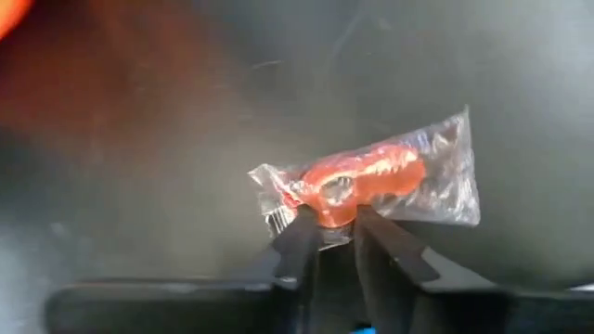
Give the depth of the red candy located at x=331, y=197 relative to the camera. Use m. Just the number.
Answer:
0.103
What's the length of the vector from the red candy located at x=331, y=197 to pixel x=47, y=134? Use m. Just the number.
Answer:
0.130
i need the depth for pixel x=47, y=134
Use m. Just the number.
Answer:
0.133
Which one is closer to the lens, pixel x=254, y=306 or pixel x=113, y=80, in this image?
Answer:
pixel x=254, y=306
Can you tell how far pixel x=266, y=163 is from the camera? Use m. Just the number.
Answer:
0.118
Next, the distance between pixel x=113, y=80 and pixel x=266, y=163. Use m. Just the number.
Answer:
0.080
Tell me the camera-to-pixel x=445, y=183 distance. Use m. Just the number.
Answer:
0.102
